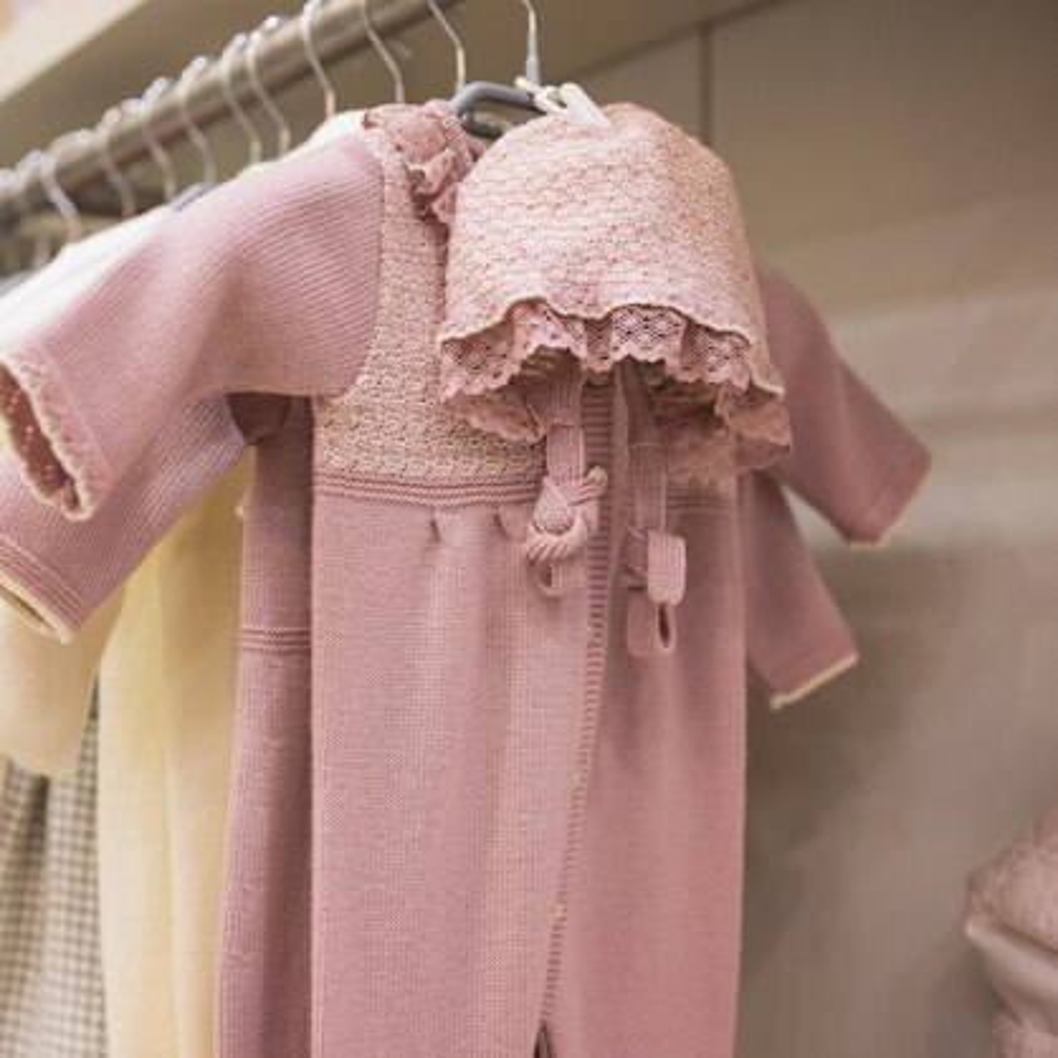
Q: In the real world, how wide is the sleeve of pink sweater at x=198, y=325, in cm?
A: My estimate is 7.0 cm.
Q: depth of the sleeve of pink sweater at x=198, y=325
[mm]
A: I'd estimate 1010 mm.
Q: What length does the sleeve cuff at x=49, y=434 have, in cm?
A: About 7.0 cm, I think.
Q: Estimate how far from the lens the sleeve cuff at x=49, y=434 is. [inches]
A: About 38.8 in from the camera.
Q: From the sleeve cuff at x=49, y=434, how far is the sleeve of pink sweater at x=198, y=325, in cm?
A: Approximately 7.5 cm.
